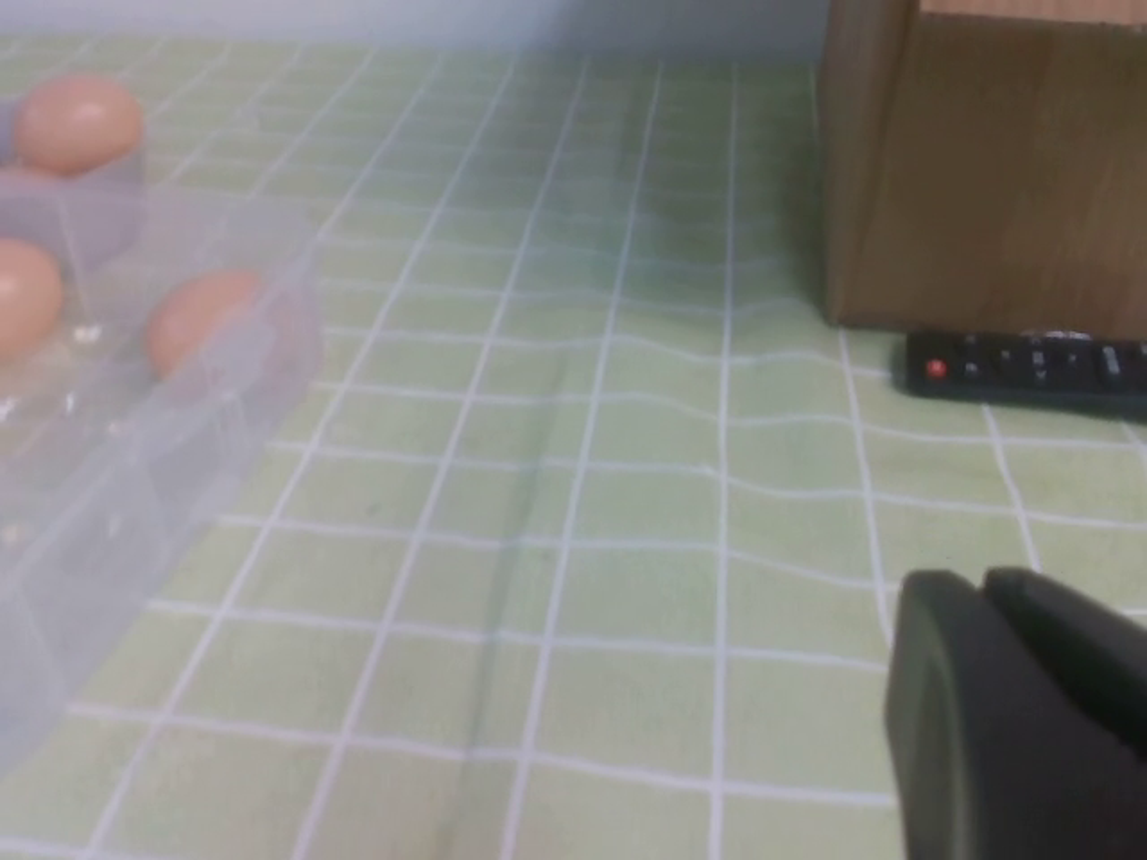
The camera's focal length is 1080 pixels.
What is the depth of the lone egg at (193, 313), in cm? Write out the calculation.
Real span ≈ 4.2 cm
Opposite edges: (149, 351), (243, 271)
Apparent span = √((243 − 149)² + (351 − 271)²) = 123 px
Distance = focal length × real span ÷ apparent span = 1080 × 4.2 ÷ 123 = 36.9 cm
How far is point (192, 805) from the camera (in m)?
0.262
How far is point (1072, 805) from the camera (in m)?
0.071
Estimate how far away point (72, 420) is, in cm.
37.8
